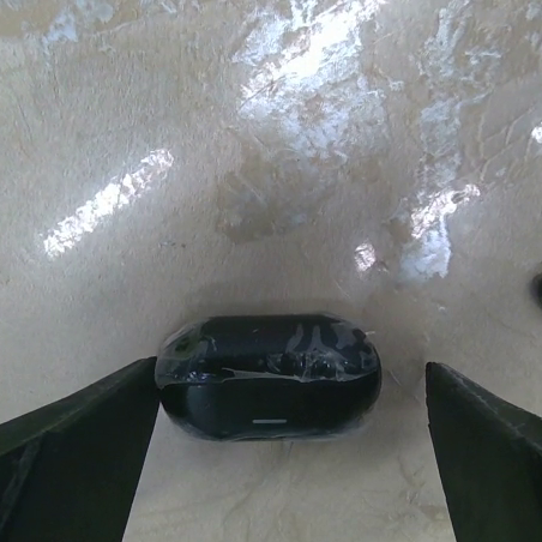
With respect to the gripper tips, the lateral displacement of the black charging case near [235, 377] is 15 millimeters to the left.
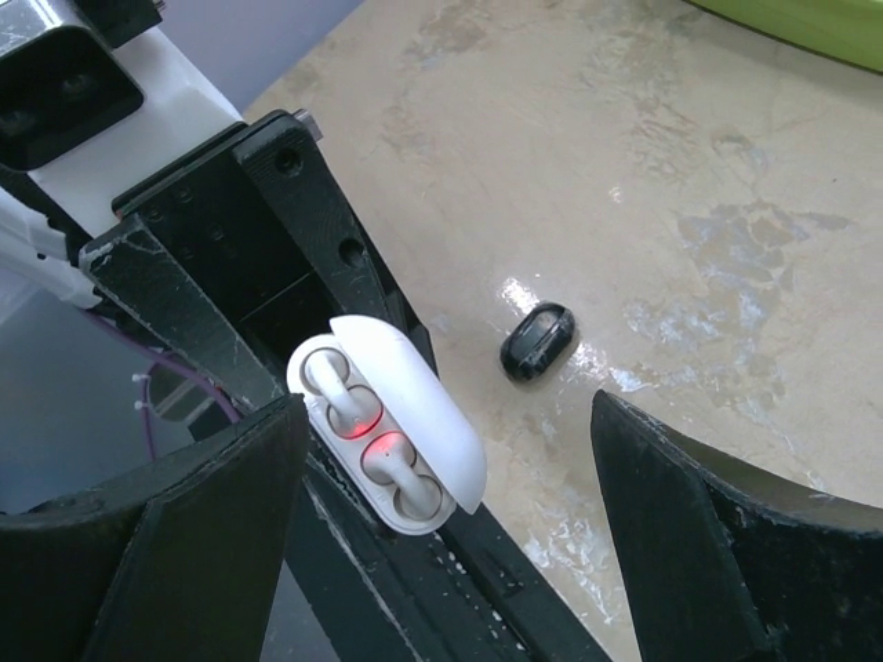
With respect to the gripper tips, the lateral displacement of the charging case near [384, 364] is 17 millimeters to the left.
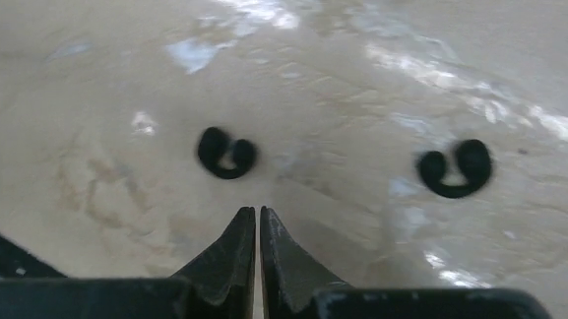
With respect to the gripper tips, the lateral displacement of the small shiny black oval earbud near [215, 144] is 19 millimeters to the left.
